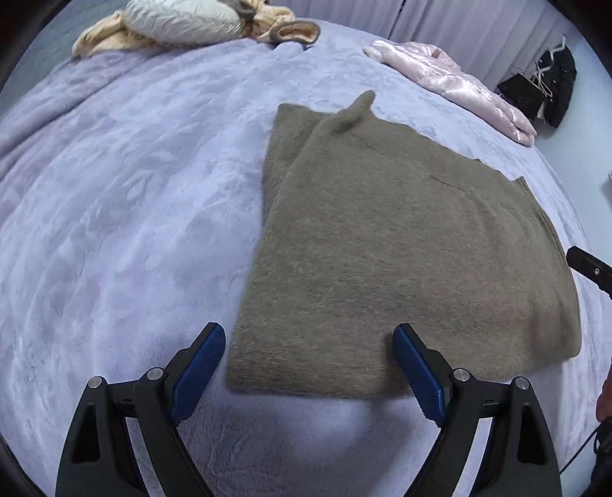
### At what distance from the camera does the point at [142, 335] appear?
9.9 centimeters

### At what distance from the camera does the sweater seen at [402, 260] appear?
14.6 centimeters

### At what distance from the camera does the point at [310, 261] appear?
13.1 centimeters

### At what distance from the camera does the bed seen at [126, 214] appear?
12.8 centimeters

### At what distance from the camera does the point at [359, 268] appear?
13.5 centimeters

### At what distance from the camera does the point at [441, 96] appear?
42.3 centimeters

